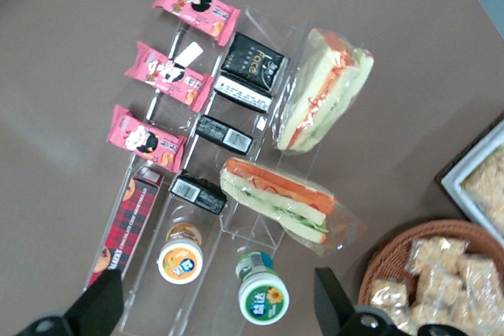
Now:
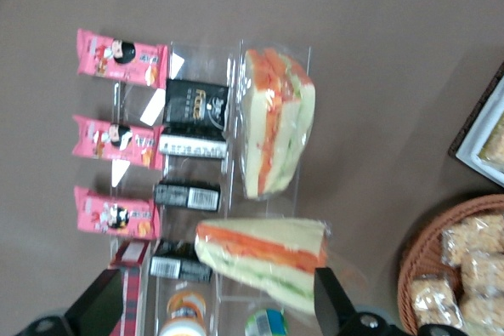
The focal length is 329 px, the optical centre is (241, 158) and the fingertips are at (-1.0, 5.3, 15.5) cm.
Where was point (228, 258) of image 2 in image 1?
[251, 189]
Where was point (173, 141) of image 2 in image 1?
[229, 83]
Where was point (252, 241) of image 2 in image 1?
[276, 179]
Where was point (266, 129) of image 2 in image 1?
[323, 85]
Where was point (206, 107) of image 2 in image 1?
[261, 66]
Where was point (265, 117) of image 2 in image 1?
[328, 73]
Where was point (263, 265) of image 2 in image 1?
[281, 200]
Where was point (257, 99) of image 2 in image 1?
[328, 55]
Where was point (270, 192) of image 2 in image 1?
[295, 151]
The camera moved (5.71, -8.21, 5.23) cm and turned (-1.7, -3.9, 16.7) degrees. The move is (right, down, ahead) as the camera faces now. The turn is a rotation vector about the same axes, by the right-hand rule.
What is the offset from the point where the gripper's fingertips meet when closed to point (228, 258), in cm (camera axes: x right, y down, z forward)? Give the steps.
In image 1: (251, 189)
Lens distortion: small
With the camera's turn undone = (251, 189) rotated by (1.7, 3.9, -16.7) degrees = (280, 172)
Shift in y = 172 - 258 = -86 px
Pixels from centre = 172 - 158 = 14 px
Depth = (focal length · move down - pixels from centre · move ahead) / shift = (329 · (-8.21) - 14 · 5.23) / (-86) = (-2701.09 - 73.22) / (-86) = -2774.31 / (-86) = 32.3 cm
Right of the camera = (x - centre x) · depth / focal length = (228 - 241) · 32.3 / 329 = -1.3 cm
Down from the camera = (y - centre y) · depth / focal length = (258 - 158) · 32.3 / 329 = 9.8 cm
Offset = (right, down, depth) - fingertips = (-1.3, 9.8, 32.3) - (-1.0, 5.3, 15.5) = (-0.3, 4.5, 16.8) cm
Between the fingers? no
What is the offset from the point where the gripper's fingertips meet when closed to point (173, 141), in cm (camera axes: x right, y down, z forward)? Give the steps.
In image 1: (229, 83)
Lens distortion: small
With the camera's turn undone = (229, 83) rotated by (1.7, 3.9, -16.7) degrees = (229, 76)
Shift in y = 76 - 141 = -65 px
Pixels from centre = 76 - 158 = -82 px
Depth = (focal length · move down - pixels from centre · move ahead) / shift = (329 · (-8.21) - (-82) · 5.23) / (-65) = (-2701.09 - (-428.86)) / (-65) = -2272.23 / (-65) = 35.0 cm
Right of the camera = (x - centre x) · depth / focal length = (173 - 241) · 35.0 / 329 = -7.2 cm
Down from the camera = (y - centre y) · depth / focal length = (141 - 158) · 35.0 / 329 = -1.8 cm
Offset = (right, down, depth) - fingertips = (-7.2, -1.8, 35.0) - (-1.0, 5.3, 15.5) = (-6.2, -7.1, 19.5) cm
Between the fingers? no
